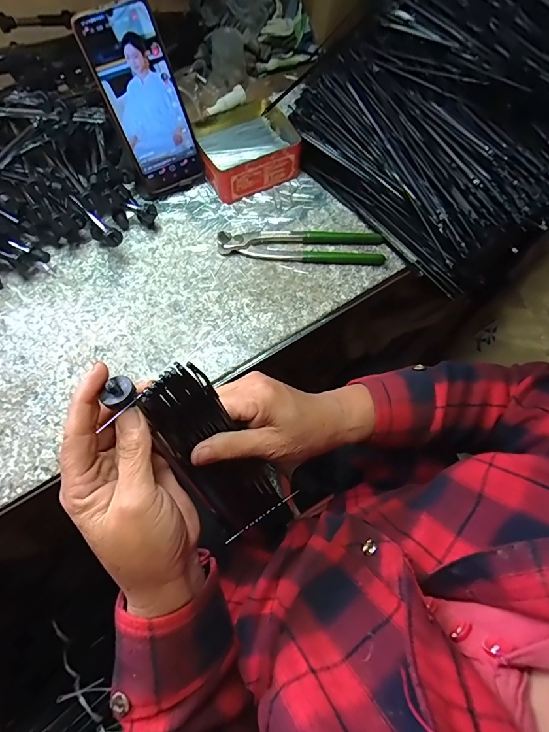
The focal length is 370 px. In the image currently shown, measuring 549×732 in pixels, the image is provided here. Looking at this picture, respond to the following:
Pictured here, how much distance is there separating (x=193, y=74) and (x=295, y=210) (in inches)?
11.90

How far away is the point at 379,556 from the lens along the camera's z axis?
10.51 inches

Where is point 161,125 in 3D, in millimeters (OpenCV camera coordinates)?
(-130, -278, 432)

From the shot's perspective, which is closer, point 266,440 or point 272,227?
point 266,440

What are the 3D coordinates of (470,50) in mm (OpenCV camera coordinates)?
(233, -375, 445)

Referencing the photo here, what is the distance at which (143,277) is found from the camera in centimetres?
44.3

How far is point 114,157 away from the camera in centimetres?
46.6

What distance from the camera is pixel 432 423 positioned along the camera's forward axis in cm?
32.7

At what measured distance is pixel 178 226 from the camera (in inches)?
18.71

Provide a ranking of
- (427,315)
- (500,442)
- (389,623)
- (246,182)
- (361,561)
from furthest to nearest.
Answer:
(427,315) > (246,182) > (500,442) > (361,561) > (389,623)

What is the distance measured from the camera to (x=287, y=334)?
1.380 ft

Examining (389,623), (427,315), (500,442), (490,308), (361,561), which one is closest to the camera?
(389,623)

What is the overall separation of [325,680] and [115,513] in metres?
0.148

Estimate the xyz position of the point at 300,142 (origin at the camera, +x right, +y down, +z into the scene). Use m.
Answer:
(0.033, -0.284, 0.477)

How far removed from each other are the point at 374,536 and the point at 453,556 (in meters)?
0.054

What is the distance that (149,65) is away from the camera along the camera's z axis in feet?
1.306

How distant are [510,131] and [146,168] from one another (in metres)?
0.432

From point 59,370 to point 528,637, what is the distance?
1.402ft

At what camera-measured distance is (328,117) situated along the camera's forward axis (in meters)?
0.476

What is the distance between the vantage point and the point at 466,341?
2.487ft

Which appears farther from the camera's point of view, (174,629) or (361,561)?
(361,561)

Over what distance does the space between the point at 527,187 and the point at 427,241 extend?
0.120 metres

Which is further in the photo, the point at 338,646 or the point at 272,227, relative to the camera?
the point at 272,227
